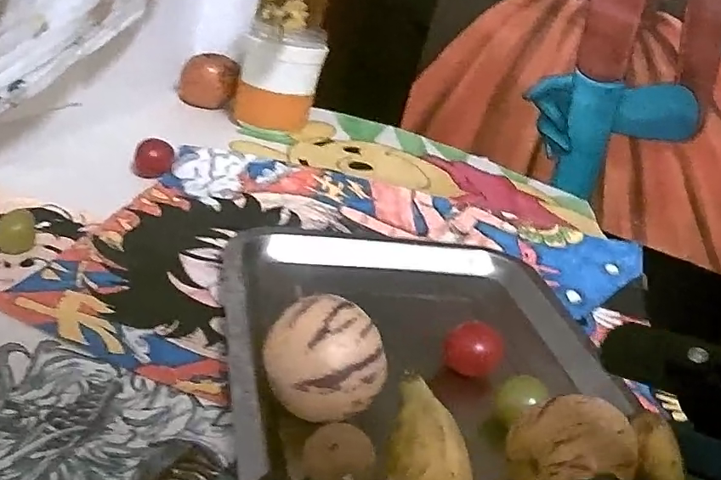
**Tap the brown round fruit located at (x=337, y=454) on its left side, camera view. Does the brown round fruit located at (x=337, y=454) end up closer or farther, relative to the red cherry tomato located at (x=474, y=350)?
1: farther
2: closer**
2

**Which half of the photo would a careless crop have to discard to lose the red cherry tomato located at (x=474, y=350), right or left?
1: left
2: right**
2

**Ranking the objects by how close they appear to the image's bottom edge, closest first, does the red cherry tomato located at (x=474, y=350) rank above the brown round fruit located at (x=337, y=454)?
1: yes
2: no**
2

